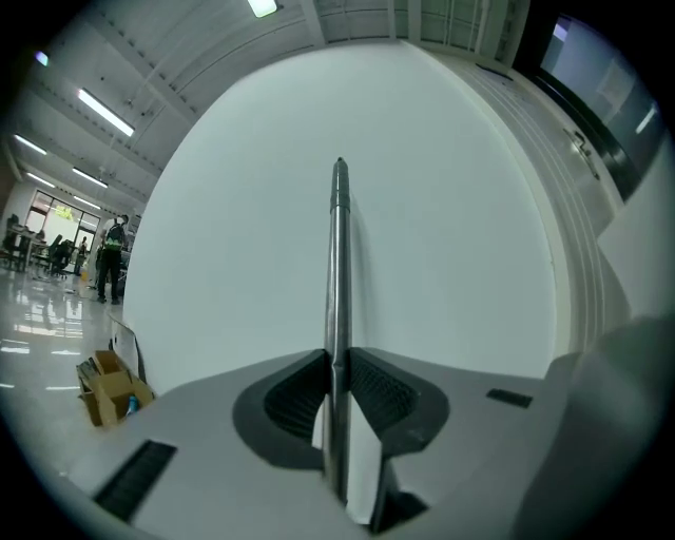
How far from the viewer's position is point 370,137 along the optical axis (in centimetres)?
27.7

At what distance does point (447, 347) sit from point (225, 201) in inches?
20.20

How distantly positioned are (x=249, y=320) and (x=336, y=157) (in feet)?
1.12

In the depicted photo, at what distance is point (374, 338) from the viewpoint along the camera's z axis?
201 millimetres

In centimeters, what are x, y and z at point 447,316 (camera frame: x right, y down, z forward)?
(15.0, 6.5, 19.0)

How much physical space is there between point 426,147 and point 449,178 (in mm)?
90

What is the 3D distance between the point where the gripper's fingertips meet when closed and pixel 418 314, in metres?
0.13

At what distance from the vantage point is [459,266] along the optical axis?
0.20 m

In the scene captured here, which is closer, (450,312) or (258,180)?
(450,312)

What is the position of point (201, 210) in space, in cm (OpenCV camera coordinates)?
(-35.7, -15.6, 32.7)

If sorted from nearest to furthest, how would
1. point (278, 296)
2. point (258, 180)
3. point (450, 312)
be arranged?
point (450, 312) < point (278, 296) < point (258, 180)

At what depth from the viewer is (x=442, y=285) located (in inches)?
7.85

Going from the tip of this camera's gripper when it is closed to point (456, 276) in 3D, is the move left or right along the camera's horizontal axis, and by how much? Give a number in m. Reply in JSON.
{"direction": "right", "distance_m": 0.160}

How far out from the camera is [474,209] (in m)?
0.21

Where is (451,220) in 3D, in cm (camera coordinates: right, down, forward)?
(17.8, -7.7, 21.4)

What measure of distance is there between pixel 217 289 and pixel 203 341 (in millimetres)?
117

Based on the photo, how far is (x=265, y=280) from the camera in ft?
0.82

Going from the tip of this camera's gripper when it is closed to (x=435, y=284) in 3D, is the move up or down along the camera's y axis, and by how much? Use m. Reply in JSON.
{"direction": "up", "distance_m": 0.033}

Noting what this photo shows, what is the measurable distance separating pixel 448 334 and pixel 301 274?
23.1 centimetres

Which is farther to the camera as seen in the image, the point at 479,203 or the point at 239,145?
the point at 239,145

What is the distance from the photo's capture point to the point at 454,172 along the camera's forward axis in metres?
0.23

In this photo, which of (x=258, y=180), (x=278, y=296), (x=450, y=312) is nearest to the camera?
(x=450, y=312)

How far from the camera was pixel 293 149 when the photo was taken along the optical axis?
1.008ft

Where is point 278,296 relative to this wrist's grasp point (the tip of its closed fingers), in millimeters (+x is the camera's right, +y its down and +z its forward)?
(-102, -11, 131)

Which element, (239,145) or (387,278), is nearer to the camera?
(387,278)

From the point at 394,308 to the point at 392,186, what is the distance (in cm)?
19.8

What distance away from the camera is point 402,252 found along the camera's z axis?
218 millimetres
